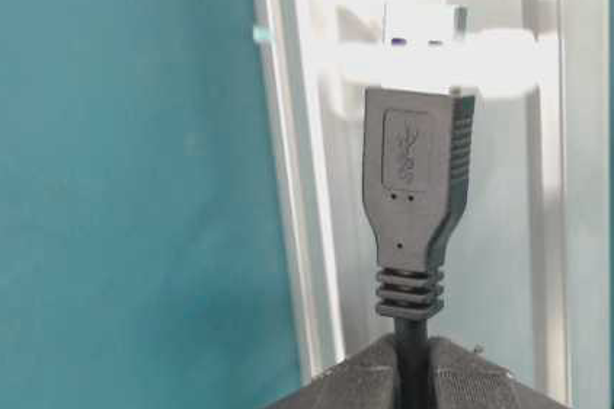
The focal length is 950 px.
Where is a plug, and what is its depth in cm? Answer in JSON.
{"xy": [418, 133], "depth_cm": 14.4}
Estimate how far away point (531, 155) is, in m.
0.181
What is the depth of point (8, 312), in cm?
17.7
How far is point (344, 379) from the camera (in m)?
0.127
